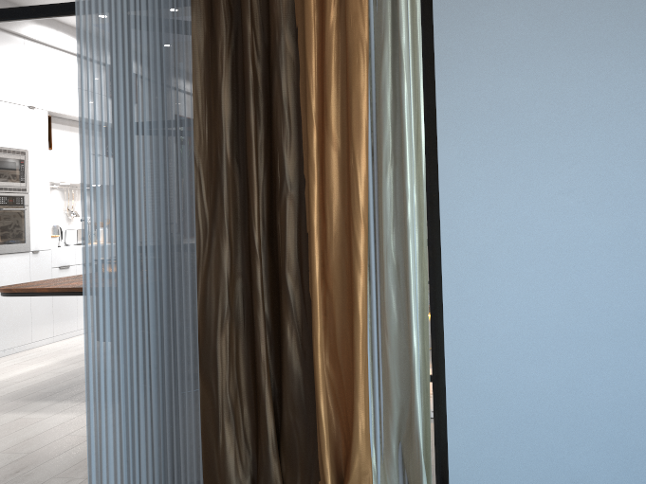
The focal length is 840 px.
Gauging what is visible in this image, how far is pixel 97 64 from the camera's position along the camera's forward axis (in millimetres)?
3248

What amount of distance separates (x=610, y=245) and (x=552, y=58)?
68 centimetres

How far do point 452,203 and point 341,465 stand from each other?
3.31ft

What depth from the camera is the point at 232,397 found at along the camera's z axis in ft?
9.83

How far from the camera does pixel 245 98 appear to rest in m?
2.97

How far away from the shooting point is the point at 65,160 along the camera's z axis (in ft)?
30.9

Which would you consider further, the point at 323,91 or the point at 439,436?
the point at 439,436

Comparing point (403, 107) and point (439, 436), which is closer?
point (403, 107)

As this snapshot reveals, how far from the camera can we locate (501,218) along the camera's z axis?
9.65 ft

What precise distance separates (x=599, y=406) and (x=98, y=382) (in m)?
1.85

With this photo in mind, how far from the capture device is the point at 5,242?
7.73 m

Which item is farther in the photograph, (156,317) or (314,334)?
(156,317)

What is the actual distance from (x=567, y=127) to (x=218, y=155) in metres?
1.23

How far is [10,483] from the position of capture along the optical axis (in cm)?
406

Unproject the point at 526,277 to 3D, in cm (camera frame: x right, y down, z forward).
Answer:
(71, 13, 293)

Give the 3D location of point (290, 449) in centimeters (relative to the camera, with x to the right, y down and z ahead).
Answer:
(-11, 73, 301)

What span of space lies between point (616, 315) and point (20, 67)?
274 inches

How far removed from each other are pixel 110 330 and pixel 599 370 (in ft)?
5.93

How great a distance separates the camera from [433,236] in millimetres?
3210

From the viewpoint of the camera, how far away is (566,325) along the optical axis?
2905mm

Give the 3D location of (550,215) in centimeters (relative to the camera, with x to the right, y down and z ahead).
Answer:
(79, -9, 290)
